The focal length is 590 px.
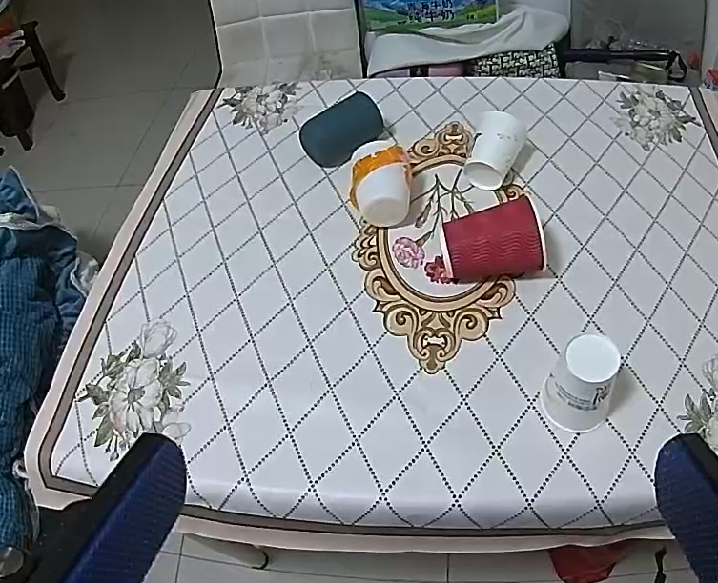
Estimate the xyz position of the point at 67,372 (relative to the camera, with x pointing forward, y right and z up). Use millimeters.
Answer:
(659, -364, -102)

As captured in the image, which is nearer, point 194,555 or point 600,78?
point 194,555

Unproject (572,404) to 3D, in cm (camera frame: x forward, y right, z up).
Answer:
(51.1, 19.6, -10.6)

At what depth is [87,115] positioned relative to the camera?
7.814 ft

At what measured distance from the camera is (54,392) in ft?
2.114

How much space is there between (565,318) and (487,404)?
0.139 meters

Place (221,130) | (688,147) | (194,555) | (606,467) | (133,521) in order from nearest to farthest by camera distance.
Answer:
(133,521)
(606,467)
(688,147)
(221,130)
(194,555)

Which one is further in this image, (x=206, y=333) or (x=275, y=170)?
(x=275, y=170)

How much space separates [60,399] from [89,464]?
10.3 centimetres

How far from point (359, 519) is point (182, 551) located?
877 mm

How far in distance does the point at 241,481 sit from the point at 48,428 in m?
0.259

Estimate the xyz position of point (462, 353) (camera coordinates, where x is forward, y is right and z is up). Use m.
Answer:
(0.615, 0.110, -0.067)

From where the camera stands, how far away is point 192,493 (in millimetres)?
560

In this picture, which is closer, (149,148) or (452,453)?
(452,453)

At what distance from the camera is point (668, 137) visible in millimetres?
788

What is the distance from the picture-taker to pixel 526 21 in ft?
4.473

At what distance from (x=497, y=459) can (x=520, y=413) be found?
0.182 feet

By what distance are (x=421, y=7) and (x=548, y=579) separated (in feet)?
4.490

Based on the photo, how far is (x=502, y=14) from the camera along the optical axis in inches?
53.10

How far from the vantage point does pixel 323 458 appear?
0.562m

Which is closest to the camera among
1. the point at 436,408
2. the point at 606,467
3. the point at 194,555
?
the point at 606,467

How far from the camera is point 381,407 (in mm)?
589

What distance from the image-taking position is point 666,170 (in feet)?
2.445
